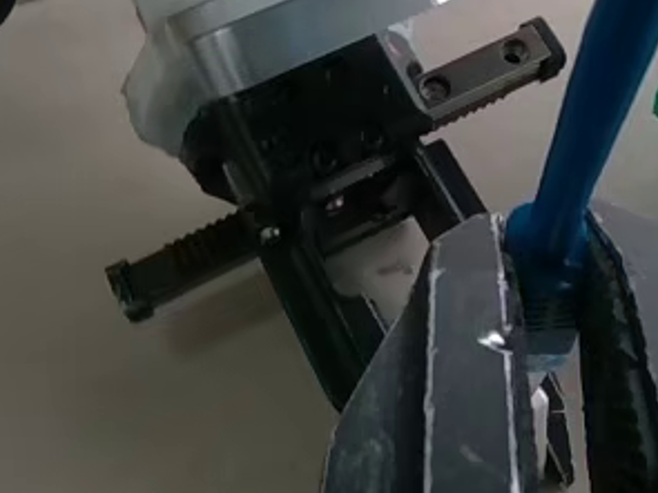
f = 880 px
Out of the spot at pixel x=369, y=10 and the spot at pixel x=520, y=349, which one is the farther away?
The spot at pixel x=369, y=10
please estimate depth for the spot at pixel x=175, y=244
19.8 cm
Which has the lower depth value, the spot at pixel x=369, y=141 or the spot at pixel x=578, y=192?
The spot at pixel x=578, y=192
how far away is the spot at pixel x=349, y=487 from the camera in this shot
6.4 cm
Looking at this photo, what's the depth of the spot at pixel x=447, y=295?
7.6 cm
